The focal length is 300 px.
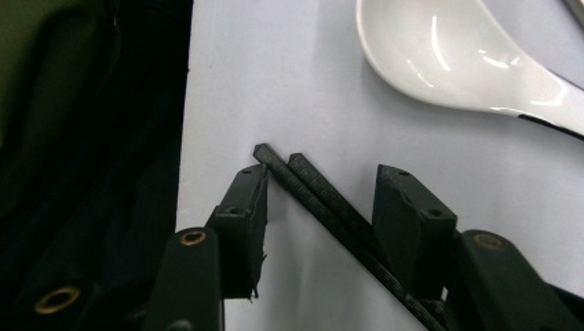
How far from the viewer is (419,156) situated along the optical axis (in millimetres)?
109

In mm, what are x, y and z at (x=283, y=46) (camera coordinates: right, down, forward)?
(-3, -44, 109)

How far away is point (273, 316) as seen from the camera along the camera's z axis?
4.18 inches

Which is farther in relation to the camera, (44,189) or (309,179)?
(44,189)

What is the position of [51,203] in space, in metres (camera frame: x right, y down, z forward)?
(-0.136, 0.021, 0.168)

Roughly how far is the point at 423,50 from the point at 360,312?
0.093m

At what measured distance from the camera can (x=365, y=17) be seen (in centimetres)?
9.1

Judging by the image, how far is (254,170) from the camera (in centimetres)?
9.0

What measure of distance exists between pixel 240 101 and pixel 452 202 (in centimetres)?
8.5

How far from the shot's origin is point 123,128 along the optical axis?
6.70 inches

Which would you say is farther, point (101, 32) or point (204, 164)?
point (101, 32)

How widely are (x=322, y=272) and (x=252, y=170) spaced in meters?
0.046

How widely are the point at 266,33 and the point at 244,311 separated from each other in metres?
0.100

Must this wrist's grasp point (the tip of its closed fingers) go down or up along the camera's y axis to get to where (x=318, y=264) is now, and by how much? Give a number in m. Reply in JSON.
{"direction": "down", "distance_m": 0.029}

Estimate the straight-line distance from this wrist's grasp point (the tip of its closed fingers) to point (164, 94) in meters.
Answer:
0.113

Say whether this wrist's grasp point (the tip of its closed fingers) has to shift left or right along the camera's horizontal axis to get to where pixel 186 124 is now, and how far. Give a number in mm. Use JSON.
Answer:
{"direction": "left", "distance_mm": 47}

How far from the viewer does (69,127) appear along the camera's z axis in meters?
0.163

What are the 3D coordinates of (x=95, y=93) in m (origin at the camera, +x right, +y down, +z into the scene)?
(-0.109, -0.040, 0.165)

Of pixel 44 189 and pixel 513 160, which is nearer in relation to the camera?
pixel 513 160

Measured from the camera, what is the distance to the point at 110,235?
174mm

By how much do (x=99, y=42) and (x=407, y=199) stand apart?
6.68 inches

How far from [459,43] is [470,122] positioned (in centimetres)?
2.9

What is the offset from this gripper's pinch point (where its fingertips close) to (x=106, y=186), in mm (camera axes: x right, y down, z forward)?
(-116, 6, 60)

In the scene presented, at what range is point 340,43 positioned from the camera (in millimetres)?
110

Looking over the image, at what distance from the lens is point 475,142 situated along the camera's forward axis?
0.110 m
